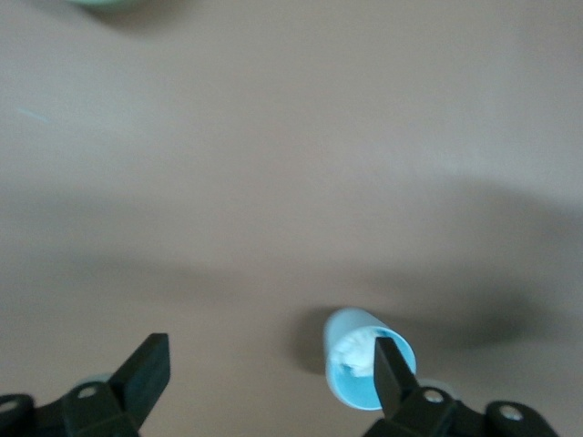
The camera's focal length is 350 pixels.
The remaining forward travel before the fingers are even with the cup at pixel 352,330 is 15.2 centimetres.
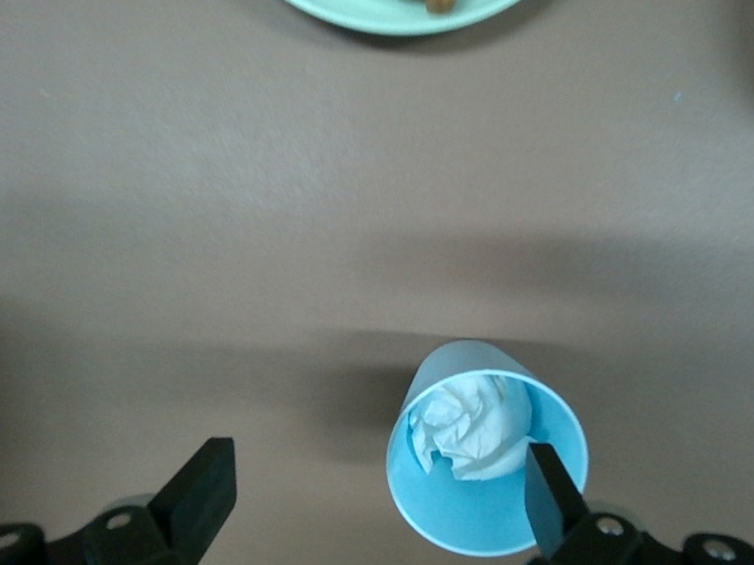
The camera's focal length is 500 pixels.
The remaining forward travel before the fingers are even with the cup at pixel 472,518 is 3.7 centimetres.
